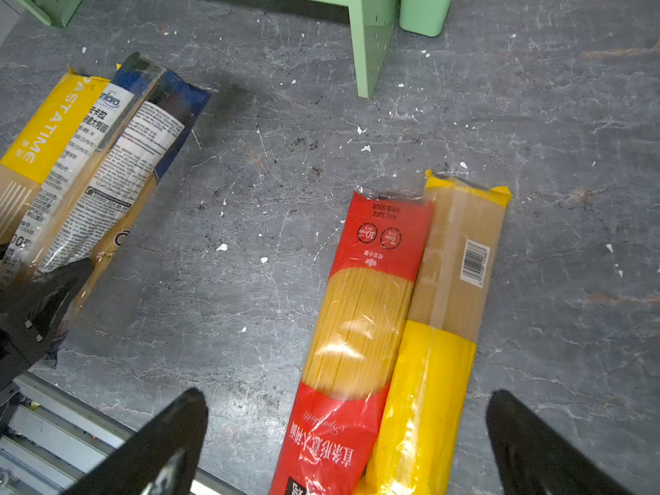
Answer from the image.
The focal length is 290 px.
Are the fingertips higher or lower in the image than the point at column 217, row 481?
higher
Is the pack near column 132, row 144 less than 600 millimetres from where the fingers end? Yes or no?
yes
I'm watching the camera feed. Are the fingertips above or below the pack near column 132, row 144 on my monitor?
below
